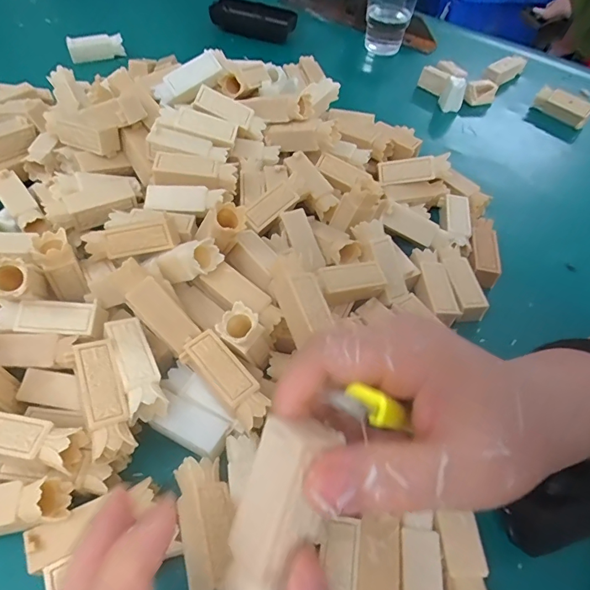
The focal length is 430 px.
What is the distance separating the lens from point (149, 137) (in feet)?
1.073

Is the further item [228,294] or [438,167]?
[438,167]

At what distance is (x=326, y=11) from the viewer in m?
0.633

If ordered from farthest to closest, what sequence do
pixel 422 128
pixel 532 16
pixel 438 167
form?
1. pixel 532 16
2. pixel 422 128
3. pixel 438 167

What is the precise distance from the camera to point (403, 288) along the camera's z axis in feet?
1.019

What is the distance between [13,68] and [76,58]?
2.256ft

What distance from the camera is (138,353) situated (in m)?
0.246

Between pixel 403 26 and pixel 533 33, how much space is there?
4.621ft

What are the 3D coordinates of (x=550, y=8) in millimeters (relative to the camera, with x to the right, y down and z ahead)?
(839, -941, 1415)

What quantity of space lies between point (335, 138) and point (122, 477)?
29.2cm

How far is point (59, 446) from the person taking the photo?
8.42 inches

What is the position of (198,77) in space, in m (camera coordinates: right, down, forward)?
(-0.080, -0.181, 0.359)

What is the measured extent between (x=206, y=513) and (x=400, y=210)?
9.68 inches

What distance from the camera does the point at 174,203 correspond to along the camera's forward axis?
1.057 ft

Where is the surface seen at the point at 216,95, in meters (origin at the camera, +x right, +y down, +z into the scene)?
(-0.064, -0.163, 0.352)

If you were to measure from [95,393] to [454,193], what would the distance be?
326 millimetres

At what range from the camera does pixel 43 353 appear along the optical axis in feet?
0.817

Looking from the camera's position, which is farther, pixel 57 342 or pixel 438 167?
pixel 438 167

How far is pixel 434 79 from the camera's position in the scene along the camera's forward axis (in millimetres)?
506

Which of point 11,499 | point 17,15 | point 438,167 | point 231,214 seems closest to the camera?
point 11,499

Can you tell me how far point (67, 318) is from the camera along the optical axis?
257mm

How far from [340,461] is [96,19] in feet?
3.628
